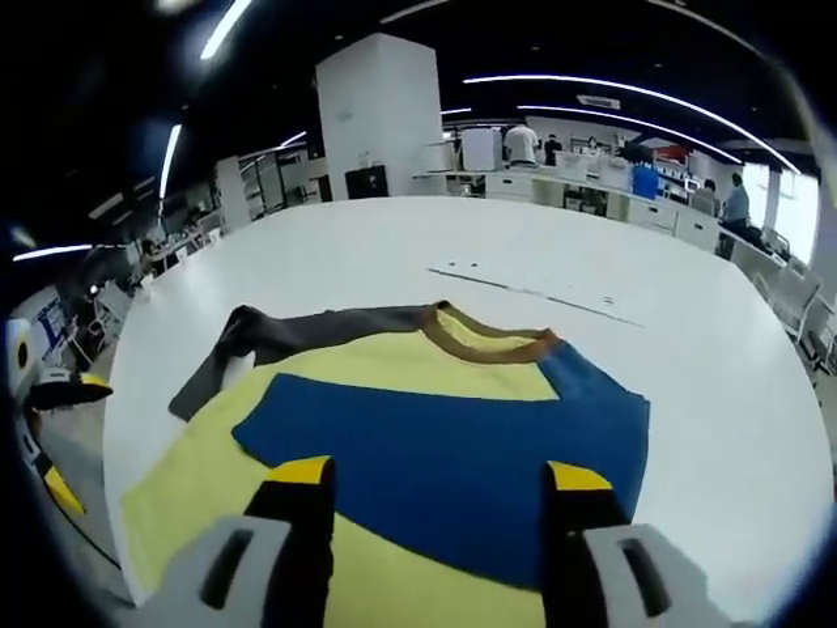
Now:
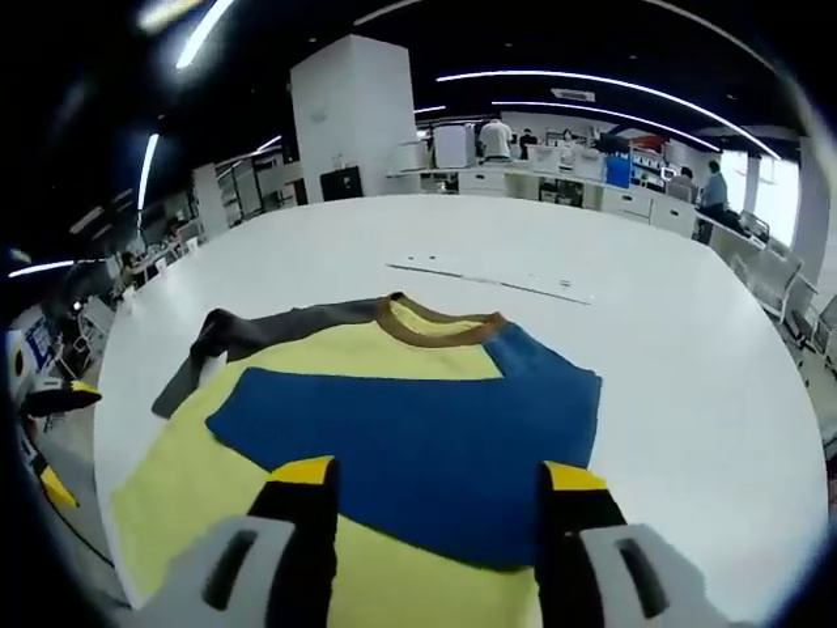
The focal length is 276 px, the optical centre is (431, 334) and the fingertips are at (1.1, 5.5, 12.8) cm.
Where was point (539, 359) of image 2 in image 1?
[594, 381]
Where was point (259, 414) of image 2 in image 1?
[289, 424]
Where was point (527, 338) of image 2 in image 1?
[579, 358]
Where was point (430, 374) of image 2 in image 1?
[481, 392]
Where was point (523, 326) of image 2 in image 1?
[574, 344]
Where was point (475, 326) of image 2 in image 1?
[528, 343]
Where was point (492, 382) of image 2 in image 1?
[547, 404]
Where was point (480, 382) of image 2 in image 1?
[535, 403]
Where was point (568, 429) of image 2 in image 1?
[619, 454]
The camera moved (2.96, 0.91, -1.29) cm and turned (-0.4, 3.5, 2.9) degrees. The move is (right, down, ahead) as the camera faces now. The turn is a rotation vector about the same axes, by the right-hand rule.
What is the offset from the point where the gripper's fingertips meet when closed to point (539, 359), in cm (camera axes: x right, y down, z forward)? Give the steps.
Same point in image 1: (594, 381)
Lens distortion: too large to triangulate
Depth ≈ 21.5 cm
Right of the camera ≈ 8.9 cm
Down from the camera ≈ 2.0 cm
From the fingertips = (right, down, depth) − fingertips = (8.9, 2.0, 21.5) − (1.1, 5.5, 12.8) = (7.8, -3.5, 8.7) cm
Would the fingertips close on that exact spot? no
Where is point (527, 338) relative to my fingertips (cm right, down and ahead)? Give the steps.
Same point in image 1: (579, 358)
Lens distortion: too large to triangulate
Depth ≈ 23.6 cm
Right of the camera ≈ 8.6 cm
Down from the camera ≈ 0.3 cm
From the fingertips = (right, down, depth) − fingertips = (8.6, 0.3, 23.6) − (1.1, 5.5, 12.8) = (7.5, -5.2, 10.8) cm
Would the fingertips close on that exact spot? no
